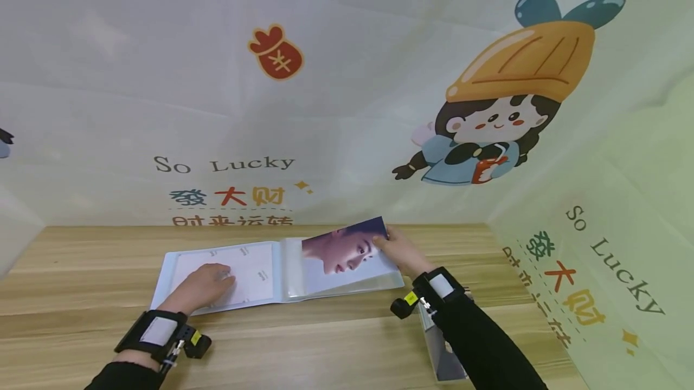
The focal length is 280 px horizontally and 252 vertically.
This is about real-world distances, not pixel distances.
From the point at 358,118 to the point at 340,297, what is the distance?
0.38 metres

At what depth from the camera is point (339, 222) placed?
0.66 meters

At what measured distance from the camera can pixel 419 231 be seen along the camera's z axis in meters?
0.67

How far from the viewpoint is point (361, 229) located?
1.876ft

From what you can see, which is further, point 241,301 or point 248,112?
point 241,301

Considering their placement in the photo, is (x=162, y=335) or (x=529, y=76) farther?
(x=529, y=76)

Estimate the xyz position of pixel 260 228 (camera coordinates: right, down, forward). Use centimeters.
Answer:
(-21.9, 8.9, 64.3)

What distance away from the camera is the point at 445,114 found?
1.429ft

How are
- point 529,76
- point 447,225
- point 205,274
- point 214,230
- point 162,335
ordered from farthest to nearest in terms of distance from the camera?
point 447,225 → point 214,230 → point 205,274 → point 529,76 → point 162,335

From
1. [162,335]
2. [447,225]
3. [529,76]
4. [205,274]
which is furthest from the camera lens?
[447,225]

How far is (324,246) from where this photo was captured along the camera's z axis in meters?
0.57

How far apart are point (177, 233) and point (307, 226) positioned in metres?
0.28

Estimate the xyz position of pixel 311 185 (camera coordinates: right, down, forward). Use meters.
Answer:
(-0.087, -0.018, 0.556)

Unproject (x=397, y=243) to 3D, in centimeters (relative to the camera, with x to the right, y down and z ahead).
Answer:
(7.3, 9.6, 48.2)

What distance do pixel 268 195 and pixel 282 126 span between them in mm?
198

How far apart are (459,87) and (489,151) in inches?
7.01

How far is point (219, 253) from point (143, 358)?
264 mm

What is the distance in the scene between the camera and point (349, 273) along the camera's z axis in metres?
0.52

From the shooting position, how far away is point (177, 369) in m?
0.43

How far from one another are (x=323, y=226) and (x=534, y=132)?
0.48m

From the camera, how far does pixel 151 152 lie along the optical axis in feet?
1.38

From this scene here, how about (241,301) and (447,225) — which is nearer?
(241,301)

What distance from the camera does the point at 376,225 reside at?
22.32 inches
